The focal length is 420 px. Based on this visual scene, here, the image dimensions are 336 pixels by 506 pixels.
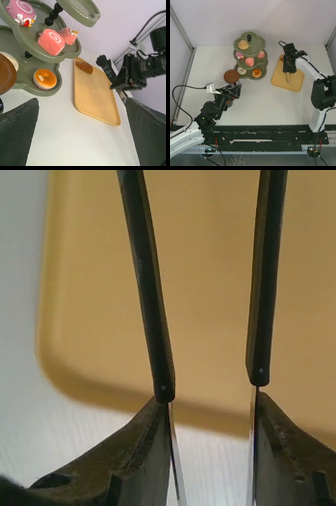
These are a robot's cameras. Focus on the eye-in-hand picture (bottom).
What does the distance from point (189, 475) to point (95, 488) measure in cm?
23.4

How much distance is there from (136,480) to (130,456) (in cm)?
1.4

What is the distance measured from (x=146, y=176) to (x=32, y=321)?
109 millimetres

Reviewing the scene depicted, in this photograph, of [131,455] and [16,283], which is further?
[16,283]

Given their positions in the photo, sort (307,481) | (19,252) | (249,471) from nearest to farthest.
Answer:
(307,481), (19,252), (249,471)

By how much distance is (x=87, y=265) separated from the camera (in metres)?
0.239

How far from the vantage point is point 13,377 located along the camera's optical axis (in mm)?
275

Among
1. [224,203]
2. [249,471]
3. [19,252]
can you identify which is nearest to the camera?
[224,203]

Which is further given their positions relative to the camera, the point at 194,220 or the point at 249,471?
the point at 249,471

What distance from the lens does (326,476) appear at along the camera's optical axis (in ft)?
0.240

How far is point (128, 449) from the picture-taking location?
0.300 ft

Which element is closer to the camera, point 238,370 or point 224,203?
point 224,203

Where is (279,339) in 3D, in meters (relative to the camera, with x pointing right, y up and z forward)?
(0.067, -0.001, 0.241)

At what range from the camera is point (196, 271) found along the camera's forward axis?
232 mm

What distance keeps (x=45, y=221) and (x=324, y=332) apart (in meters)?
0.167

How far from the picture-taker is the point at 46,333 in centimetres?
25.7

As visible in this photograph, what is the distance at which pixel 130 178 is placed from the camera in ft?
0.363

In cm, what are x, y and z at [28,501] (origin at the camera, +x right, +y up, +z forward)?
(-1.2, -1.5, 3.9)

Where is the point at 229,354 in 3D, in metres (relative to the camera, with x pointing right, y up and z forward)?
(0.038, -0.010, 0.249)

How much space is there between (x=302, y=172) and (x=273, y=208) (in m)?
0.115

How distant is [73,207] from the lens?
0.228 meters

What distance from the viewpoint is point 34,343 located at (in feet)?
0.864

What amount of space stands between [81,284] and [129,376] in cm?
6.3
